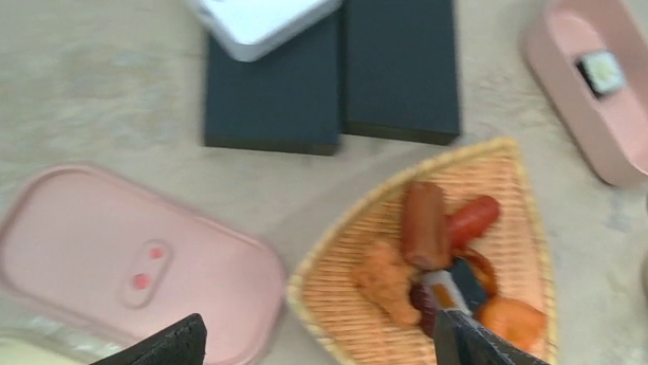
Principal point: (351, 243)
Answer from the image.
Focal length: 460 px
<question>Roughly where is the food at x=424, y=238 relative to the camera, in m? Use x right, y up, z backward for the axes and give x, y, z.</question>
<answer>0.049, 0.003, -0.308</answer>
